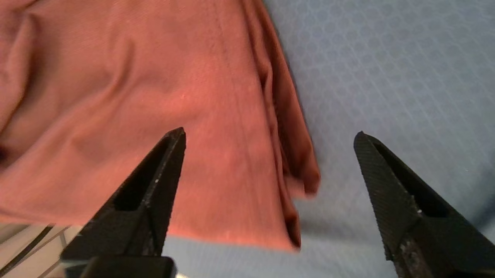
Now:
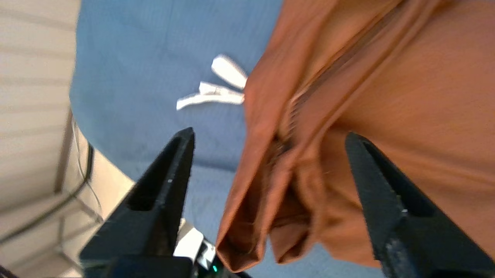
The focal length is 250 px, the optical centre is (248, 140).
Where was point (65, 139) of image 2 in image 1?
hidden
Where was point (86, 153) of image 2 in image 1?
hidden
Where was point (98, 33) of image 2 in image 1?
out of view
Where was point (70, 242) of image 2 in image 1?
hidden
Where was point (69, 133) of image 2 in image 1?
hidden
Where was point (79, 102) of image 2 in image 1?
out of view
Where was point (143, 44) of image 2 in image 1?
out of view
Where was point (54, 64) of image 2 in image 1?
out of view
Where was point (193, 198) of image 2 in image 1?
hidden
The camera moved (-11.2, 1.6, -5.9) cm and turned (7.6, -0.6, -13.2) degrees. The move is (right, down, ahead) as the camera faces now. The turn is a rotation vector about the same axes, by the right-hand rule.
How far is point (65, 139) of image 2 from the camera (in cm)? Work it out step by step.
Same point in image 1: hidden, so can't triangulate
Estimated depth: about 137.5 cm
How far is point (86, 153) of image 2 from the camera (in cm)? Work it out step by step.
Same point in image 1: hidden, so can't triangulate
Estimated depth: about 140.5 cm
